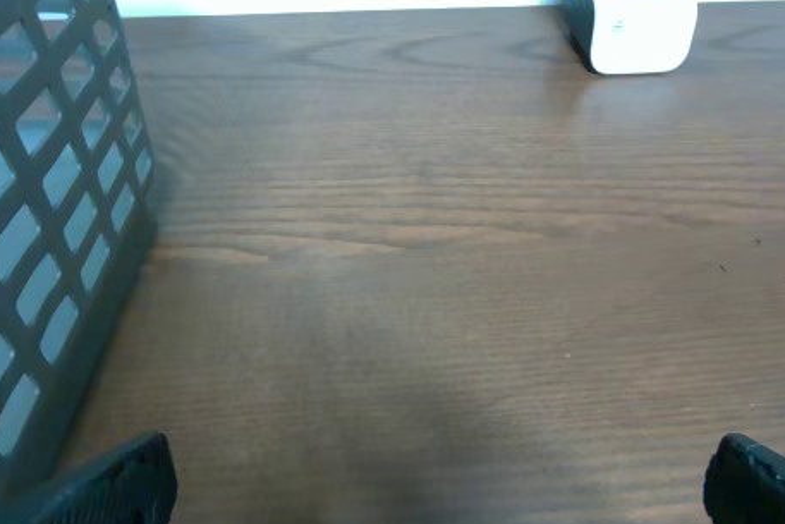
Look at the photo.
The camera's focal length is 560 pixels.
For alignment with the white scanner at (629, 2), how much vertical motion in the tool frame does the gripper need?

6.7 centimeters up relative to the gripper axis.

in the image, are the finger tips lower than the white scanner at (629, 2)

Yes.

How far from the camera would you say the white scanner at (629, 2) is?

That's 42.9 centimeters.

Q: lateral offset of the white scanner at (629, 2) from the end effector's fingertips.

Probably 14.8 centimeters right.

